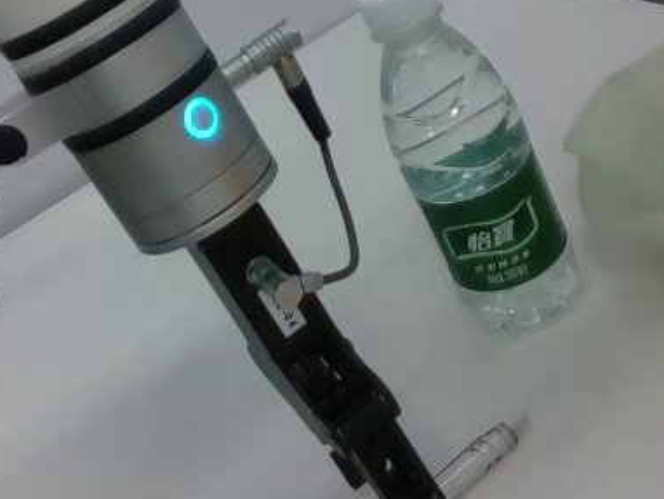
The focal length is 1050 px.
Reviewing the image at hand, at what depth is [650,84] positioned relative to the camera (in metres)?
0.554

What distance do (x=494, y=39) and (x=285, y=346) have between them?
19.65 inches

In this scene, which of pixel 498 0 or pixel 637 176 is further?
pixel 498 0

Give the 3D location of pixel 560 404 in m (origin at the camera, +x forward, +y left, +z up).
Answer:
(0.464, -0.099, -0.067)

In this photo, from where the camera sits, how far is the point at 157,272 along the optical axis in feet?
2.376

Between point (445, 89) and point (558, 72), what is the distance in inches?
10.98

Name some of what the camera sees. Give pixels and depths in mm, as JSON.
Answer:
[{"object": "pen", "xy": [482, 447], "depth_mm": 451}]

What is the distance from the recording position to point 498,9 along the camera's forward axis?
0.836m

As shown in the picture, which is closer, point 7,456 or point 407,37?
point 407,37

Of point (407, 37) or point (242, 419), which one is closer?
point (407, 37)

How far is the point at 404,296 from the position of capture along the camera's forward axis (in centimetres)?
57.8

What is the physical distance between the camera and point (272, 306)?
34.9 cm

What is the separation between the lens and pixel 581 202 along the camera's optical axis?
1.568 ft

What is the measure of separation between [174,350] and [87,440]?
0.243ft

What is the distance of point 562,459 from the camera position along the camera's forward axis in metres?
0.439

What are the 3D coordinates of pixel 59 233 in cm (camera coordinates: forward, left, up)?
(84.9, 22.0, 1.3)

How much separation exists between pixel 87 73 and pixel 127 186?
3.9 centimetres

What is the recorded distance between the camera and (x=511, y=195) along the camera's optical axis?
0.471m
